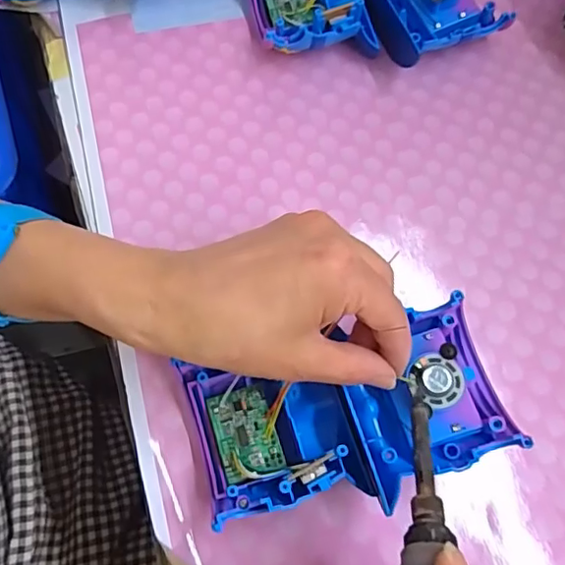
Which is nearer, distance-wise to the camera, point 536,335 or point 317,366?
point 317,366

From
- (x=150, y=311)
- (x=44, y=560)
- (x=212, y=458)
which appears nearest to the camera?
(x=150, y=311)

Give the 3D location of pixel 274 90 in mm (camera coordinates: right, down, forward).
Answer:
(-7, -134, 376)

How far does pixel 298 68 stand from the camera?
1.257ft

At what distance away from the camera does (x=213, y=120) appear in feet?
1.193

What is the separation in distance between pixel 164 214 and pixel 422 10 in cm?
22.3

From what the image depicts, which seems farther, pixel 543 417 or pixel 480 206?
pixel 480 206

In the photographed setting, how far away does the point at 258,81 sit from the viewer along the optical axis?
378 millimetres

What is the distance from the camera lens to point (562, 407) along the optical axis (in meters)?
0.322

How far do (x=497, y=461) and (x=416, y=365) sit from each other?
0.256ft

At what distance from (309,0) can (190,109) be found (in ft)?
0.369

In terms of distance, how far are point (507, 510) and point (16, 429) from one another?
0.348 meters

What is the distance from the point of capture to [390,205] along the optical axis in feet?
1.167

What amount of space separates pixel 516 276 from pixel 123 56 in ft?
0.977

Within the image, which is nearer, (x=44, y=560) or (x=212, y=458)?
(x=212, y=458)

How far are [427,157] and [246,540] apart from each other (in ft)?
0.842

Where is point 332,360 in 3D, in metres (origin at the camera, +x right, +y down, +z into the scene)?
(0.021, 0.033, 0.246)

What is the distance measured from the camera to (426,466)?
24.2 cm

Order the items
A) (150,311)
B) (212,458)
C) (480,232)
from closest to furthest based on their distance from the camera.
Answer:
(150,311)
(212,458)
(480,232)

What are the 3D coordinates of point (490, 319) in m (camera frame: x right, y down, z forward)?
(0.122, 0.021, 0.337)

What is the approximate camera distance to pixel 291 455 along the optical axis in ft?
0.921

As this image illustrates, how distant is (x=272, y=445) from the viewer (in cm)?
28.4

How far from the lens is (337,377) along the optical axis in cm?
25.3
